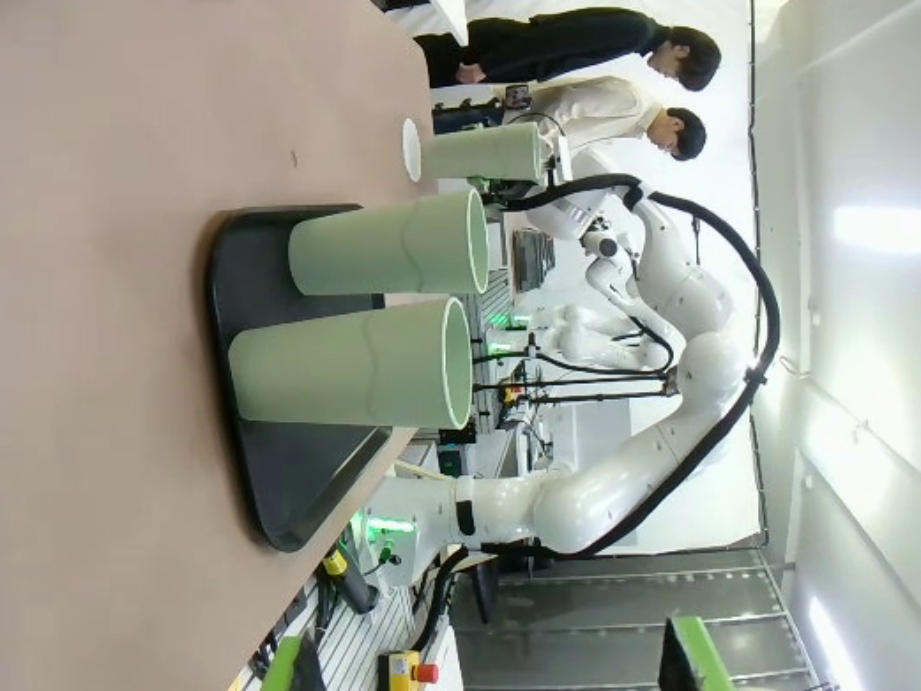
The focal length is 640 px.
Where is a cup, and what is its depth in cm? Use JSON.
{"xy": [393, 364], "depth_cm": 37.8}
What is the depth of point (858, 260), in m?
3.052
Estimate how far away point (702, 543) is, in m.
4.632
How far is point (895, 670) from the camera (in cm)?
268.1
